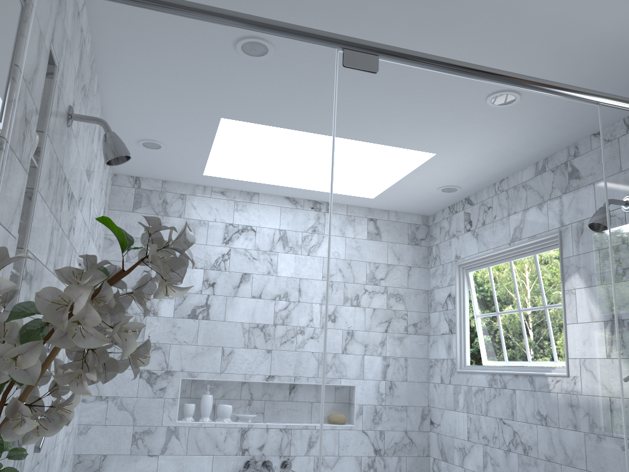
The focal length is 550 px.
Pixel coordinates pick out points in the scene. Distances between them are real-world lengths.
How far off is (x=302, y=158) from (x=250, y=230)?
1076mm

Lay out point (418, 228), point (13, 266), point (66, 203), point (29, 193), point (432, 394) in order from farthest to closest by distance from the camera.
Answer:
point (418, 228), point (432, 394), point (66, 203), point (29, 193), point (13, 266)

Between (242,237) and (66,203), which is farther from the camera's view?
(242,237)

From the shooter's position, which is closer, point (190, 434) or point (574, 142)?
point (190, 434)

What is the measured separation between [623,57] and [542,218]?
3.68 metres

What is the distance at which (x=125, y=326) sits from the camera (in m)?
0.71

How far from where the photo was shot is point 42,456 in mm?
4011

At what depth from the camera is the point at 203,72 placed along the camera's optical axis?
18.8 ft

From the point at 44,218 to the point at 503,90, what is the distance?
445 cm

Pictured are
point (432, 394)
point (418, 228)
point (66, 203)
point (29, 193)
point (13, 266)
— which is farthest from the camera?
point (418, 228)

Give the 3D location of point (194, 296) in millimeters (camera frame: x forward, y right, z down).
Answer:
(5805, -1258, 632)

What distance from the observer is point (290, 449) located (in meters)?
4.94

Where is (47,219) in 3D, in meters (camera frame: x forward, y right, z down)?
(4.61, -2.23, -0.14)

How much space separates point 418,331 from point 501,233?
132 cm

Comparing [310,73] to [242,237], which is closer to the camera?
[310,73]

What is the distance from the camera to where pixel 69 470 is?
15.5 feet

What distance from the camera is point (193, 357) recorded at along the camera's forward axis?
214 inches

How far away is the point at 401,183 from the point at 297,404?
2637 millimetres

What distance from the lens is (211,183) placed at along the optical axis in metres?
6.46

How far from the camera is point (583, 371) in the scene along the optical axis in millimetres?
4412

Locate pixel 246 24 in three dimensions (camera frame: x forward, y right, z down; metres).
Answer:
(1.36, -0.17, -0.52)

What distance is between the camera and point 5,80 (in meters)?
0.92

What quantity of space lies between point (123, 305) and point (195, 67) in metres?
5.32
